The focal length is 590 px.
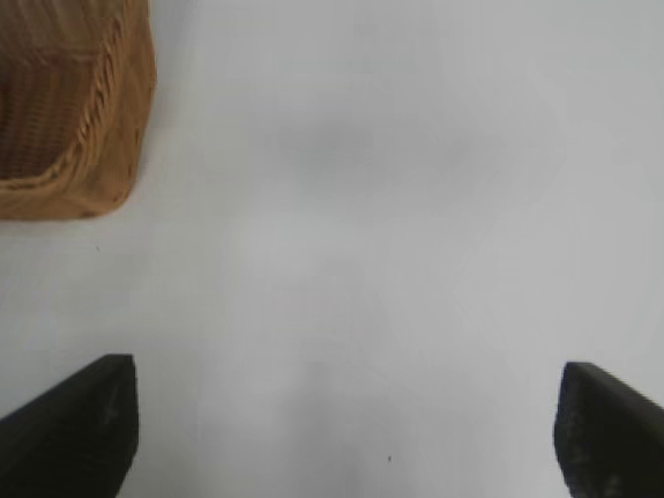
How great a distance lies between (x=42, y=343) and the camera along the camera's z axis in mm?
344

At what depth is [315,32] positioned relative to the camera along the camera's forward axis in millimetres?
414

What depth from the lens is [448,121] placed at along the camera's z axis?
1.272 ft

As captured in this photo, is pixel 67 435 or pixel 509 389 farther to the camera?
pixel 509 389

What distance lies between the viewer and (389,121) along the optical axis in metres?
0.389

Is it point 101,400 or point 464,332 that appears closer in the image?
point 101,400

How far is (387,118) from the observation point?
1.279ft

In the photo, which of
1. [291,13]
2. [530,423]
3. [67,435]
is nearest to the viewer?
[67,435]

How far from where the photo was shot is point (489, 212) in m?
0.364

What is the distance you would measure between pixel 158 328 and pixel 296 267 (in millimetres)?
86

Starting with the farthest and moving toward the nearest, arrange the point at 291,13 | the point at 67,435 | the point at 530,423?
the point at 291,13 → the point at 530,423 → the point at 67,435

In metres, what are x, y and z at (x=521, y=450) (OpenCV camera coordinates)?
(0.099, 0.105, 0.310)

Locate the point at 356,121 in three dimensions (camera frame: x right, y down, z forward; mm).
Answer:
(17, -84, 390)

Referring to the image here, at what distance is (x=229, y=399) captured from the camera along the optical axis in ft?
1.073

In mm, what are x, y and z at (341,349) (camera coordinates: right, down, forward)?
(6, 57, 337)

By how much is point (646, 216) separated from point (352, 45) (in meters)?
0.219

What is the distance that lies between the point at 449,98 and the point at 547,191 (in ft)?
0.293

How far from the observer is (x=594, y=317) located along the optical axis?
33.5cm

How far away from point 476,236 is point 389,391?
4.25 inches

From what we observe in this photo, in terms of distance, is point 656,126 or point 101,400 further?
point 656,126

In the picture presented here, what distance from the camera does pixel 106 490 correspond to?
11.0 cm

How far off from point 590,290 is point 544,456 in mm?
99

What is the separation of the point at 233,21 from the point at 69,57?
0.114m
